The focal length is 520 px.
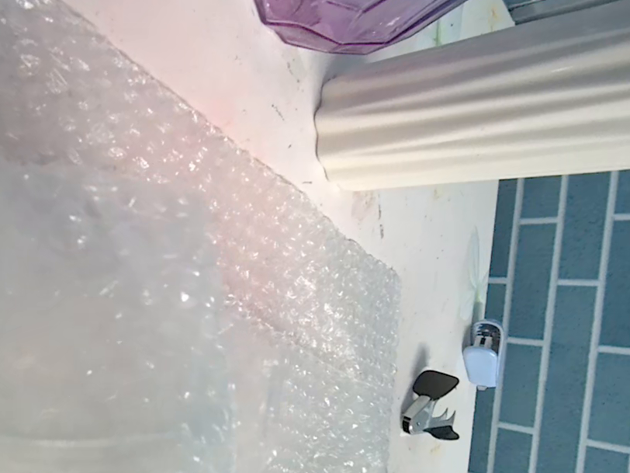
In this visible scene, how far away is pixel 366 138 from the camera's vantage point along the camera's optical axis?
0.277m

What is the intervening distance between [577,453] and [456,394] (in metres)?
0.178

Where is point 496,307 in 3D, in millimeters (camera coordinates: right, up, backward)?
(200, -84, -673)

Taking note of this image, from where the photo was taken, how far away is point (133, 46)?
6.99 inches

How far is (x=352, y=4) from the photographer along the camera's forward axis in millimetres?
221

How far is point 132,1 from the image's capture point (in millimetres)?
177

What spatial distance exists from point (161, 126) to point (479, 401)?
58.4 centimetres

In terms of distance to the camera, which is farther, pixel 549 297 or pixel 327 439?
pixel 549 297

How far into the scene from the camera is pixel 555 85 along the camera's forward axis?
241 millimetres

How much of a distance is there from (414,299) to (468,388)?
19.1 centimetres

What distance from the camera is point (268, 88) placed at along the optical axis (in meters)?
0.249

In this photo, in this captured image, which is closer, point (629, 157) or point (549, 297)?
point (629, 157)

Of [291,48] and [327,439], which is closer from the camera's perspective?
[291,48]

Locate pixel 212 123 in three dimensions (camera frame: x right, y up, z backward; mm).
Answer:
(-43, 42, -215)

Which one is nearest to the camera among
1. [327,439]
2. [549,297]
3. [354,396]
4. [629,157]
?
[629,157]

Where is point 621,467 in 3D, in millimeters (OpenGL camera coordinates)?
(301, -225, -597)

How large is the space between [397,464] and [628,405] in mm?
311

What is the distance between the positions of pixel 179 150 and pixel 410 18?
102 mm

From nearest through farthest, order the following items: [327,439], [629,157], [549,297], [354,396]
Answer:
[629,157] < [327,439] < [354,396] < [549,297]

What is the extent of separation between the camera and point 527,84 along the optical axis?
0.807 feet

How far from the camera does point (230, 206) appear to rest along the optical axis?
8.71 inches

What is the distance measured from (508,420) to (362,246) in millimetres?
408

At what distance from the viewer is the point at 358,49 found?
9.79 inches
